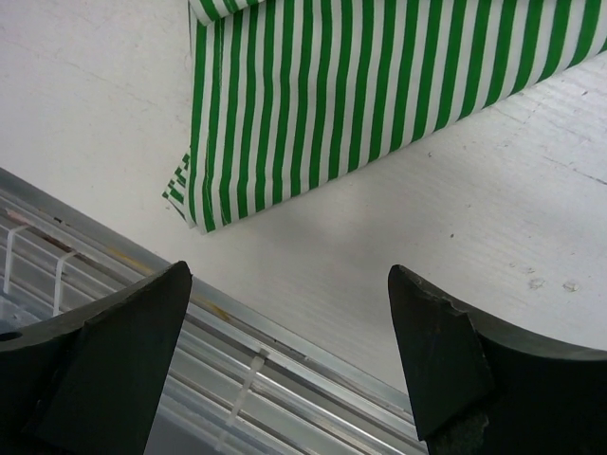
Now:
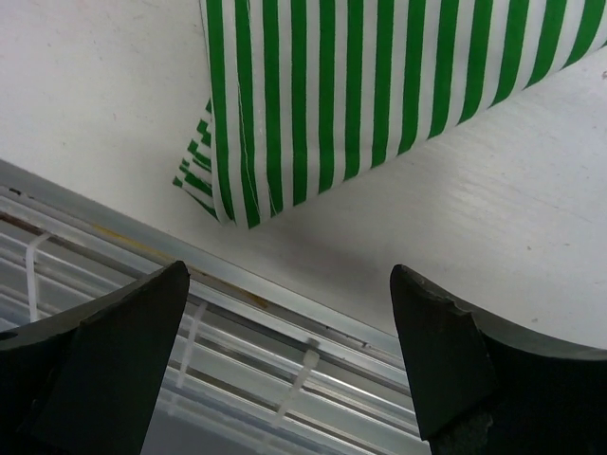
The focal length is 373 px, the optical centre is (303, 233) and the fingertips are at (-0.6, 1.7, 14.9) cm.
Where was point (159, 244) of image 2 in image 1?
[151, 261]
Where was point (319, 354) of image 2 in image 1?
[264, 360]
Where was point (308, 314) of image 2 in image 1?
[261, 328]
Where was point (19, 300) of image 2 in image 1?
[47, 302]
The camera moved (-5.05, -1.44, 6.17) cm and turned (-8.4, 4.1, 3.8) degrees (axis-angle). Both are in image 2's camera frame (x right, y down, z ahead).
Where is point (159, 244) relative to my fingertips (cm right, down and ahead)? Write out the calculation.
Match in image 1: (151, 261)
Lens distortion: small
Without the rotation = (151, 261) rotated by (8.4, -4.1, -3.8) degrees = (120, 217)
Disparity in x = 120 − 159 = -39 px
Pixels from centre = 120 − 303 = -183 px
Depth = (focal length × move right − pixels from centre × move ahead) / disparity = (373 × (-5.05) − (-183) × 6.17) / (-39) = (-1883.65 − (-1129.11)) / (-39) = -754.54 / (-39) = 19.3 cm
Right of the camera = (x − centre x) × depth / focal length = (159 − 303) × 19.3 / 373 = -7.5 cm
Down from the camera = (y − centre y) × depth / focal length = (244 − 233) × 19.3 / 373 = 0.6 cm
From the fingertips = (right, down, depth) − fingertips = (-7.5, 0.6, 19.3) − (-0.6, 1.7, 14.9) = (-6.9, -1.1, 4.4) cm
Between the fingers? no
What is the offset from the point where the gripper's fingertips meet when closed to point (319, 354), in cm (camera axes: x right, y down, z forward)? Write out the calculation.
Match in image 1: (264, 360)
Lens distortion: small
Without the rotation = (264, 360) rotated by (8.4, -4.1, -3.8) degrees = (245, 305)
Disparity in x = 245 − 319 = -74 px
Pixels from centre = 245 − 303 = -58 px
Depth = (focal length × move right − pixels from centre × move ahead) / disparity = (373 × (-5.05) − (-58) × 6.17) / (-74) = (-1883.65 − (-357.86)) / (-74) = -1525.79 / (-74) = 20.6 cm
Right of the camera = (x − centre x) × depth / focal length = (319 − 303) × 20.6 / 373 = 0.9 cm
Down from the camera = (y − centre y) × depth / focal length = (354 − 233) × 20.6 / 373 = 6.7 cm
From the fingertips = (right, down, depth) − fingertips = (0.9, 6.7, 20.6) − (-0.6, 1.7, 14.9) = (1.5, 5.0, 5.7) cm
Between the fingers? no
